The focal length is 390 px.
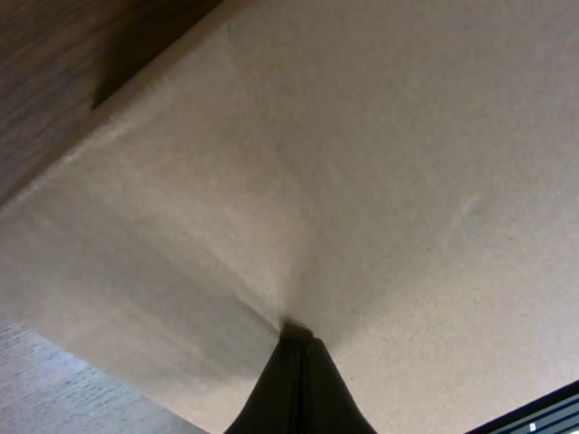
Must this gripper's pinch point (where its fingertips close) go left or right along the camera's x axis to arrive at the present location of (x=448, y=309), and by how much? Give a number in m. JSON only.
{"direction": "right", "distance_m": 0.037}

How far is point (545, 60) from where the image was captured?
0.071 meters

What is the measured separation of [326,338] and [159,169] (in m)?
0.056

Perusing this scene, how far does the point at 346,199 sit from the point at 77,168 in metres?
0.052

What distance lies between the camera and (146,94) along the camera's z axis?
0.069m

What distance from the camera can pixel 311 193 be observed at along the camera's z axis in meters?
0.079

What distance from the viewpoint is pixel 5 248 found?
8.1 cm

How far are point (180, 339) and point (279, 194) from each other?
44mm

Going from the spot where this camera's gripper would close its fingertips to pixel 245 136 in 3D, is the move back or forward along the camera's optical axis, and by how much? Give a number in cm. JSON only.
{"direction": "back", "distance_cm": 2.2}

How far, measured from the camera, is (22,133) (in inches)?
6.27

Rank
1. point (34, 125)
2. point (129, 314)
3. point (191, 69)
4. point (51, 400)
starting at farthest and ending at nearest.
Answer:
point (51, 400), point (34, 125), point (129, 314), point (191, 69)

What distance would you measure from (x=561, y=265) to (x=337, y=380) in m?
0.067

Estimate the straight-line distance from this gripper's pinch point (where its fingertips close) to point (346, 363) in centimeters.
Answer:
1.4

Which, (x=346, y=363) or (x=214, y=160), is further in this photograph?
(x=346, y=363)

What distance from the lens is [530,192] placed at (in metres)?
0.084

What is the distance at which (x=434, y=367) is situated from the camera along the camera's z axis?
10.6cm

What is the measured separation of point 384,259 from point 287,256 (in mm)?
22

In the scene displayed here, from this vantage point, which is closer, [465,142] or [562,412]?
[465,142]

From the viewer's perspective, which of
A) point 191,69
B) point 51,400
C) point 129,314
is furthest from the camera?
point 51,400

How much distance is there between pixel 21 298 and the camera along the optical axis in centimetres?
8.7

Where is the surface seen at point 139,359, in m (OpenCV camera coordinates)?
(-0.037, 0.035, 0.096)

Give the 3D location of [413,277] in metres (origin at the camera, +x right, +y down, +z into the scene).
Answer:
(0.029, 0.014, 0.091)

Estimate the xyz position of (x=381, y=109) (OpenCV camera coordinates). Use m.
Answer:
(0.017, -0.020, 0.073)

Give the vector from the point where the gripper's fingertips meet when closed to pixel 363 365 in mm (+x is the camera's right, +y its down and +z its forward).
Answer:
(17, 6, 8)

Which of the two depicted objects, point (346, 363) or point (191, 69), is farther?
point (346, 363)

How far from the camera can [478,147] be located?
0.078m
